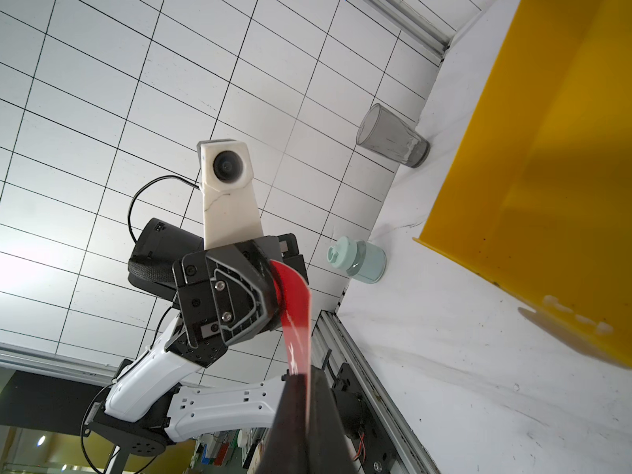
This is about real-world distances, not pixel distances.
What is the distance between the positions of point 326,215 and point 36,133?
2.132 feet

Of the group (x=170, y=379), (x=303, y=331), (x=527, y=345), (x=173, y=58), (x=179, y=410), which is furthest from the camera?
(x=173, y=58)

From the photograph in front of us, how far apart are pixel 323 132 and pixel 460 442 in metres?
0.617

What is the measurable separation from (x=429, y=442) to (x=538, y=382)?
0.525 ft

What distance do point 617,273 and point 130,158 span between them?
0.732 m

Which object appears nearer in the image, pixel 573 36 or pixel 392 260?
pixel 573 36

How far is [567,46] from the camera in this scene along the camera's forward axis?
0.186 meters

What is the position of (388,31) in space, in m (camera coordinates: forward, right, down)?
(0.675, 0.181, -0.482)

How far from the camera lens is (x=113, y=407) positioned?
355 millimetres

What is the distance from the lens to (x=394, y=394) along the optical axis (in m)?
0.437

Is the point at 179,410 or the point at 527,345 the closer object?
the point at 527,345

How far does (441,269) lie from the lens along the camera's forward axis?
0.441 meters

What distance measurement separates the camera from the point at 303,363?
0.289 ft

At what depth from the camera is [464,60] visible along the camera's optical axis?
0.586 metres

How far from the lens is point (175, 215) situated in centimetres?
61.1

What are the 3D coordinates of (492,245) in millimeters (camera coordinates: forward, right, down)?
(217, 140, 6)

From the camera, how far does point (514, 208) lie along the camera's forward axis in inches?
8.16
